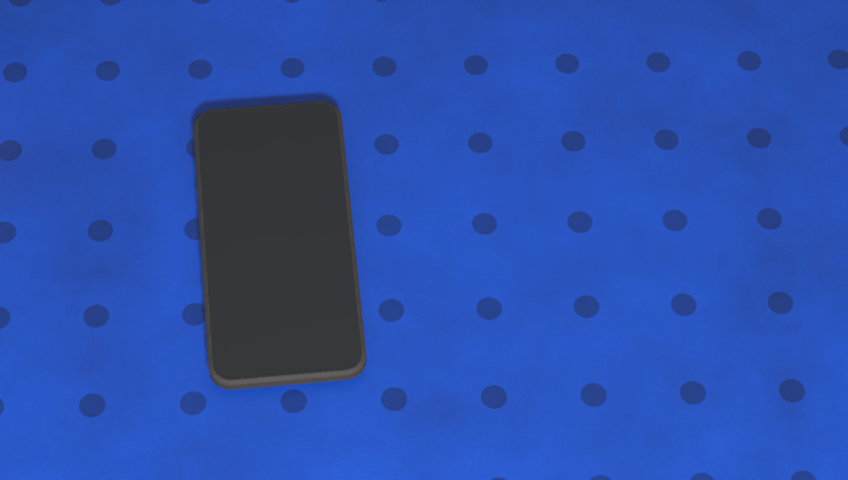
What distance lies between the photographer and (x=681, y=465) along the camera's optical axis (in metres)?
0.949

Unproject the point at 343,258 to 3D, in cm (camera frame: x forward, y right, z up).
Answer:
(98.7, -3.7, -0.8)

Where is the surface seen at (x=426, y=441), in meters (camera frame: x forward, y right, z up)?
(0.952, 0.001, -0.089)

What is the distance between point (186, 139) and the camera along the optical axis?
102.6cm

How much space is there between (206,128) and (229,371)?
0.129 m

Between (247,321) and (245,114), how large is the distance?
0.111 metres

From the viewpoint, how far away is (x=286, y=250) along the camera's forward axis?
98.8 centimetres

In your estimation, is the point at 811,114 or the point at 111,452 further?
the point at 811,114

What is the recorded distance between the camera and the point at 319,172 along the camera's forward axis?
1.009 metres

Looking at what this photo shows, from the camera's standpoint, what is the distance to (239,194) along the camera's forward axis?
3.289 feet

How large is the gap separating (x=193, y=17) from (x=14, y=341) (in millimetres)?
193

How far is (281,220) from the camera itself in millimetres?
996

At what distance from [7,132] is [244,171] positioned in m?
0.117

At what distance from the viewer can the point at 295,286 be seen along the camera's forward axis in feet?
3.212

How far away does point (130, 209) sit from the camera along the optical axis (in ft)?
3.303

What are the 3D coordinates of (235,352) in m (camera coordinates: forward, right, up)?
(0.962, -0.084, -0.050)

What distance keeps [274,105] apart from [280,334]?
0.123m

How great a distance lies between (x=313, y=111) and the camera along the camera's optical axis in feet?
3.366

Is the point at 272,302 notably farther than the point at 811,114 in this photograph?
No

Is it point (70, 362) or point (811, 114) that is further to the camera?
point (811, 114)

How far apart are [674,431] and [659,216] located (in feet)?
0.362
